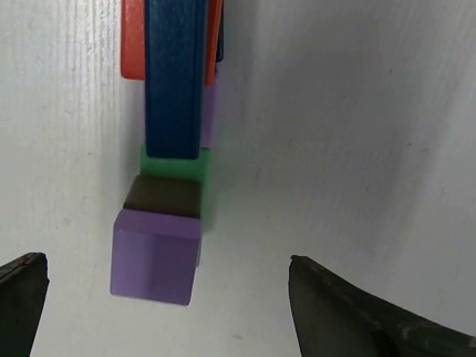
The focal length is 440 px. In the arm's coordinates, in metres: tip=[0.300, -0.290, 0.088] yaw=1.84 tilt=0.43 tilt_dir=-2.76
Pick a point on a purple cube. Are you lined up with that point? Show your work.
Purple cube: pixel (154, 264)
Where the gripper would land: (166, 257)
Gap right in the image ≈ -0.004 m
Gap up in the image ≈ -0.003 m
Image right, in the arm's axes = (cos(yaw), sin(yaw)) = (cos(1.84), sin(1.84)) = (-0.266, 0.964)
Image up, in the arm's axes = (-sin(yaw), cos(yaw)) = (-0.964, -0.266)
Move = gap right · image right + gap up · image up = -0.004 · (-0.266, 0.964) + (-0.003) · (-0.964, -0.266) = (0.004, -0.003) m
Goal = tip + move = (0.300, -0.290) + (0.004, -0.003) = (0.304, -0.293) m
Distance to move = √(0.004² + (-0.003)²) = 0.005 m
Lined up (within 0.02 m)? 0.005 < 0.02, so yes
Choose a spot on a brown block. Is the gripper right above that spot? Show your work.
Brown block: pixel (164, 192)
Where the gripper would land: (166, 257)
Gap right in the image ≈ -0.003 m
Gap up in the image ≈ 0.013 m
Image right, in the arm's axes = (cos(yaw), sin(yaw)) = (cos(1.84), sin(1.84)) = (-0.266, 0.964)
Image up, in the arm's axes = (-sin(yaw), cos(yaw)) = (-0.964, -0.266)
Move = gap right · image right + gap up · image up = -0.003 · (-0.266, 0.964) + 0.013 · (-0.964, -0.266) = (-0.012, -0.006) m
Goal = tip + move = (0.300, -0.290) + (-0.012, -0.006) = (0.288, -0.296) m
Distance to move = √((-0.012)² + (-0.006)²) = 0.013 m
Lined up (within 0.02 m)? 0.013 < 0.02, so yes
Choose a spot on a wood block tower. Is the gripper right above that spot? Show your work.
Wood block tower: pixel (172, 111)
Where the gripper would land: (166, 257)
Gap right in the image ≈ 0.004 m
Gap up in the image ≈ 0.055 m
Image right, in the arm's axes = (cos(yaw), sin(yaw)) = (cos(1.84), sin(1.84)) = (-0.266, 0.964)
Image up, in the arm's axes = (-sin(yaw), cos(yaw)) = (-0.964, -0.266)
Move = gap right · image right + gap up · image up = 0.004 · (-0.266, 0.964) + 0.055 · (-0.964, -0.266) = (-0.054, -0.011) m
Goal = tip + move = (0.300, -0.290) + (-0.054, -0.011) = (0.246, -0.301) m
Distance to move = √((-0.054)² + (-0.011)²) = 0.055 m
Lined up (within 0.02 m)? 0.055 ≥ 0.02, so no
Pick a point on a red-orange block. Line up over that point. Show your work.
Red-orange block: pixel (132, 29)
Where the gripper would land: (166, 257)
Gap right in the image ≈ -0.010 m
Gap up in the image ≈ 0.073 m
Image right, in the arm's axes = (cos(yaw), sin(yaw)) = (cos(1.84), sin(1.84)) = (-0.266, 0.964)
Image up, in the arm's axes = (-sin(yaw), cos(yaw)) = (-0.964, -0.266)
Move = gap right · image right + gap up · image up = -0.010 · (-0.266, 0.964) + 0.073 · (-0.964, -0.266) = (-0.068, -0.029) m
Goal = tip + move = (0.300, -0.290) + (-0.068, -0.029) = (0.232, -0.319) m
Distance to move = √((-0.068)² + (-0.029)²) = 0.074 m
Lined up to begin with (within 0.02 m)? 0.074 ≥ 0.02, so no
